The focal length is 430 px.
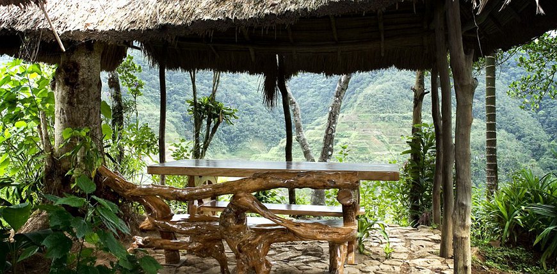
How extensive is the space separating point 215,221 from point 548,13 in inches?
128

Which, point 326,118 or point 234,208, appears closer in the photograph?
point 234,208

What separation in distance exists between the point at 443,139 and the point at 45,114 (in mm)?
3558

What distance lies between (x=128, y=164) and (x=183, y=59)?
149 cm

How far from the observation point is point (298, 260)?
12.0ft

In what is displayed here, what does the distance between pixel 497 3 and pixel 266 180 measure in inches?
94.7

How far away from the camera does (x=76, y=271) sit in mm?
2477

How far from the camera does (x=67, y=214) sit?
8.14 ft

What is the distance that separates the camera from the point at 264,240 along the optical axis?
2752mm

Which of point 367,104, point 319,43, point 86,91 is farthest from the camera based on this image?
point 367,104

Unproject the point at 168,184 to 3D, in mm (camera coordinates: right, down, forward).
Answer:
(-1526, 659, 5949)

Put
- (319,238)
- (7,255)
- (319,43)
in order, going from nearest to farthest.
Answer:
(319,238), (7,255), (319,43)

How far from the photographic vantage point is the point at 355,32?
495cm

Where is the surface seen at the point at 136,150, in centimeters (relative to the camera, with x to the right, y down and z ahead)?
(-183, 18, 556)

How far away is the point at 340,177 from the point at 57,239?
1.65 metres

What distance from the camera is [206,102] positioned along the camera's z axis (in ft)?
20.2

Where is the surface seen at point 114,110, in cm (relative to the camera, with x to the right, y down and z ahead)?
(-224, -36, 588)

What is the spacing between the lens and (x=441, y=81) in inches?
143

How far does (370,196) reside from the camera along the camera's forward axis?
6008 mm

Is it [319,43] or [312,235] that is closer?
[312,235]

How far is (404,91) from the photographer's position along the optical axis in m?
11.7

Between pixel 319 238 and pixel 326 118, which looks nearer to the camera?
pixel 319 238

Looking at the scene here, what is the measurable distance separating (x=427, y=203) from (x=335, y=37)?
2296mm
